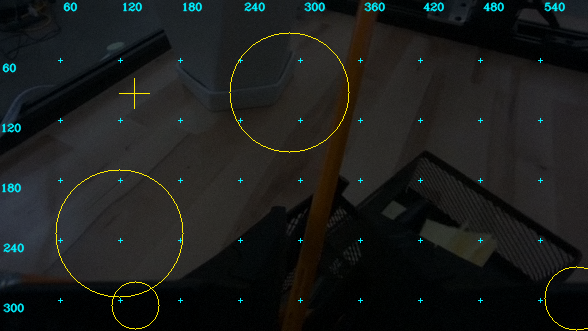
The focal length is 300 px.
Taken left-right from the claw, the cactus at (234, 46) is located 6 cm left.
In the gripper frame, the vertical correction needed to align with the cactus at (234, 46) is 7 cm up.
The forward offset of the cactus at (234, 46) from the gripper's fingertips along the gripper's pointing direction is 18 cm.
